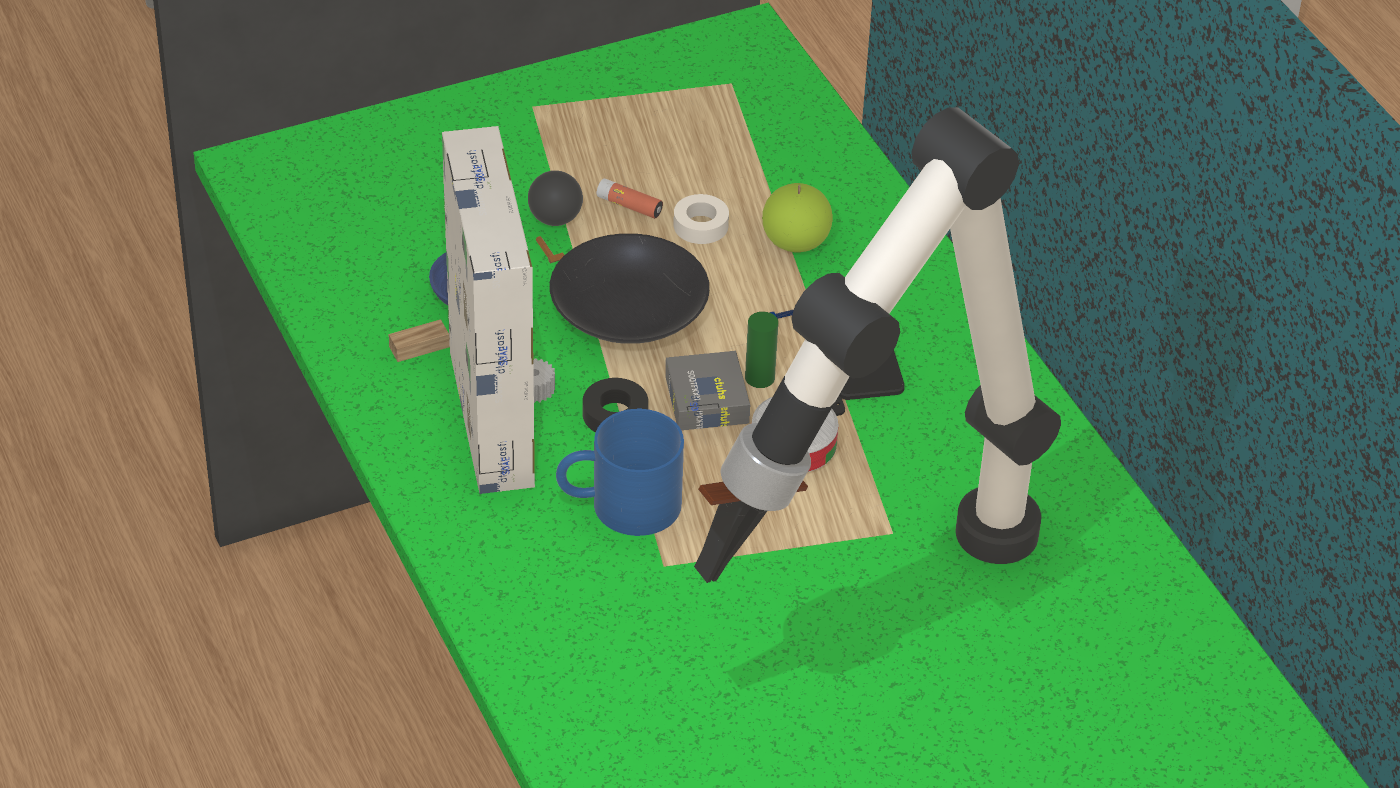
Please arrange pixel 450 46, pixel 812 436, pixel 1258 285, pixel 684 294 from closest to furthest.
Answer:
pixel 812 436 → pixel 1258 285 → pixel 684 294 → pixel 450 46

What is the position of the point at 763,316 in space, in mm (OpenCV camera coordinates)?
(63, -77, 3137)

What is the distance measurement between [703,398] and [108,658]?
1009 millimetres

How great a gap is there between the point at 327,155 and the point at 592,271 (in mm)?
348

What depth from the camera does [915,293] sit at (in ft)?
10.768

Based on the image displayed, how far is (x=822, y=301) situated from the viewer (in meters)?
2.563

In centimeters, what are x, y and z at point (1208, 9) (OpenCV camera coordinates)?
(48.3, -36.5, 299.8)

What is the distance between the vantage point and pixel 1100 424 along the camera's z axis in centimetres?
346.6

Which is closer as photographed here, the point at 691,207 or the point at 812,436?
the point at 812,436

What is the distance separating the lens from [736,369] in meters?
3.153

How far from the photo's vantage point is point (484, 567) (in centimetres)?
299.0

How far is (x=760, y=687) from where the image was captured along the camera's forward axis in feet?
9.492

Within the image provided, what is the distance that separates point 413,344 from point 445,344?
36mm

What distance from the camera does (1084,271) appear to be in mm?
3397

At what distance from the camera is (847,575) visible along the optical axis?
299.6 centimetres

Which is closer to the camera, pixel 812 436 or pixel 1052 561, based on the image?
pixel 812 436

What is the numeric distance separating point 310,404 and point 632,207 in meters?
0.639
